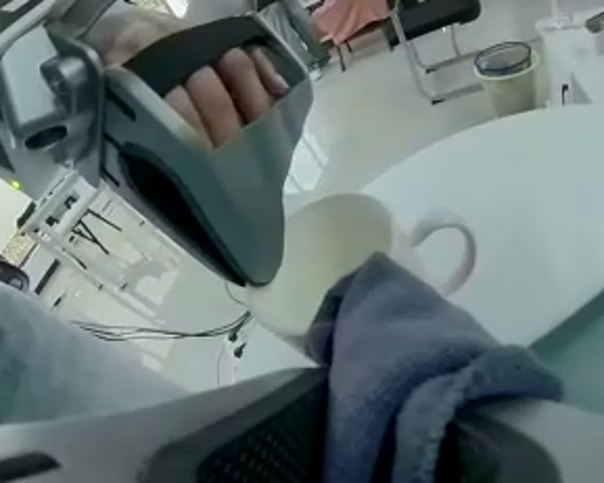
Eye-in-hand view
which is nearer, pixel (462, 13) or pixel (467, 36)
pixel (462, 13)
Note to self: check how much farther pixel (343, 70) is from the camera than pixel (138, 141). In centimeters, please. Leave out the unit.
252.2
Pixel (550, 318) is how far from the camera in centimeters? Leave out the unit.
14.4
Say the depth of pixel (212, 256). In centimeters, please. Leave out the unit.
15.5
